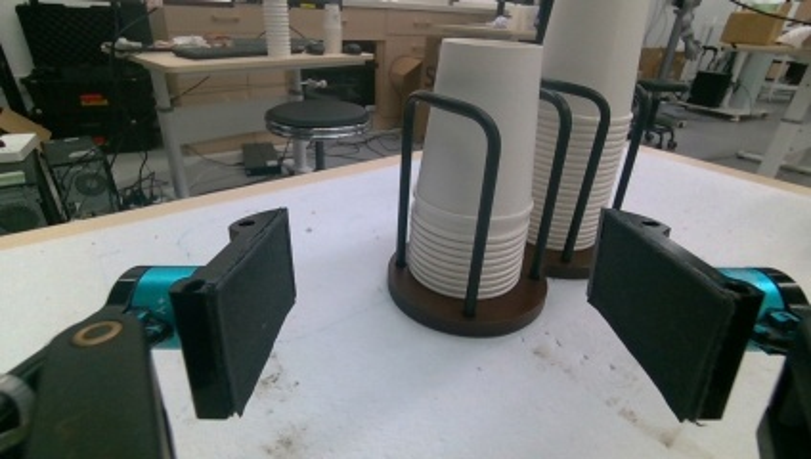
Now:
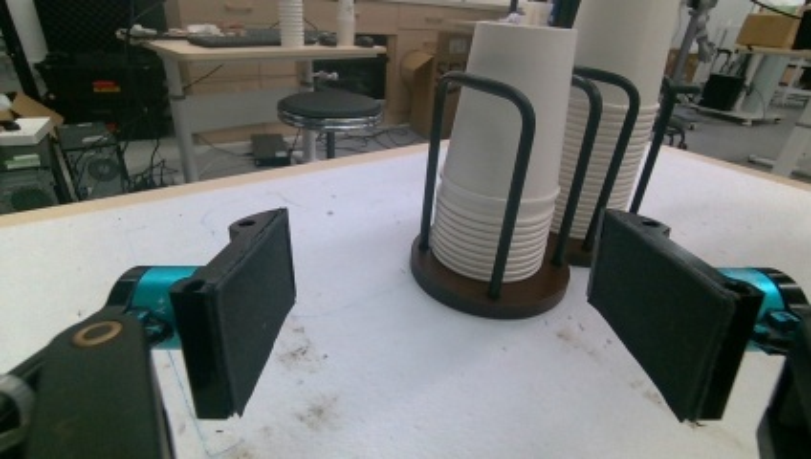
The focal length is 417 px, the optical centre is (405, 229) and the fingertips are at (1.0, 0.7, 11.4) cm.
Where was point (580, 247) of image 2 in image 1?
[559, 259]
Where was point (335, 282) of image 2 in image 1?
[311, 303]
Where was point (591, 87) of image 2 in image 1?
[560, 101]
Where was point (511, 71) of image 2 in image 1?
[477, 88]
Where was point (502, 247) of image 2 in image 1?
[475, 265]
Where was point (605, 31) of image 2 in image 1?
[574, 45]
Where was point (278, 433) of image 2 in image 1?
out of view
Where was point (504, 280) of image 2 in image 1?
[478, 297]
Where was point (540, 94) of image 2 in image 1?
[507, 111]
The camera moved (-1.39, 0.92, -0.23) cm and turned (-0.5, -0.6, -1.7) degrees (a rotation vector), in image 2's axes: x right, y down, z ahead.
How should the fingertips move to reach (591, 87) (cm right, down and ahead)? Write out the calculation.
Same point in image 1: (560, 101)
Lens distortion: small
With the camera's turn undone = (560, 101) rotated by (0.5, 0.6, 1.7) degrees = (569, 101)
Disparity in x = 569 − 591 = -22 px
Pixels from centre = 569 − 405 = 164 px
Depth = (focal length × move right − pixels from centre × move ahead) / disparity = (417 × (-1.39) − 164 × (-0.23)) / (-22) = (-579.63 − (-37.72)) / (-22) = -541.91 / (-22) = 24.6 cm
Right of the camera ≈ 11.1 cm
Down from the camera ≈ -8.5 cm
Offset = (right, down, depth) − fingertips = (11.1, -8.5, 24.6) − (1.0, 0.7, 11.4) = (10.1, -9.2, 13.2) cm
Between the fingers? no
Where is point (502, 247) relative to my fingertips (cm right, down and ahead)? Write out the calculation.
Same point in image 1: (475, 265)
Lens distortion: small
With the camera's turn undone = (475, 265) rotated by (0.5, 0.6, 1.7) degrees = (478, 264)
Disparity in x = 478 − 502 = -24 px
Pixels from centre = 478 − 405 = 73 px
Depth = (focal length × move right − pixels from centre × move ahead) / disparity = (417 × (-1.39) − 73 × (-0.23)) / (-24) = (-579.63 − (-16.79)) / (-24) = -562.84 / (-24) = 23.5 cm
Right of the camera = (x − centre x) × depth / focal length = (502 − 405) × 23.5 / 417 = 5.5 cm
Down from the camera = (y − centre y) × depth / focal length = (247 − 229) × 23.5 / 417 = 1.0 cm
Offset = (right, down, depth) − fingertips = (5.5, 1.0, 23.5) − (1.0, 0.7, 11.4) = (4.5, 0.3, 12.1) cm
Between the fingers? no
